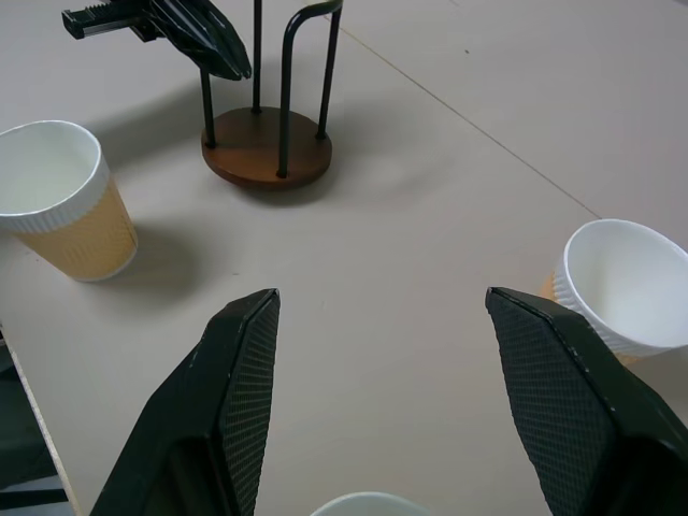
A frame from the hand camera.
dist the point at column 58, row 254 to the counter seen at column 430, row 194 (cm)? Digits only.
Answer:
26.6
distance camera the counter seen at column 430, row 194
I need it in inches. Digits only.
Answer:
13.7
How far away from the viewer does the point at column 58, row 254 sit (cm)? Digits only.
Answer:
25.3
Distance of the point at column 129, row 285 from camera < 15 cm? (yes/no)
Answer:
no
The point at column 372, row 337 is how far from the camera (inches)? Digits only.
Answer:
10.9
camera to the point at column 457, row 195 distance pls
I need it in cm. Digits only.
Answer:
34.9
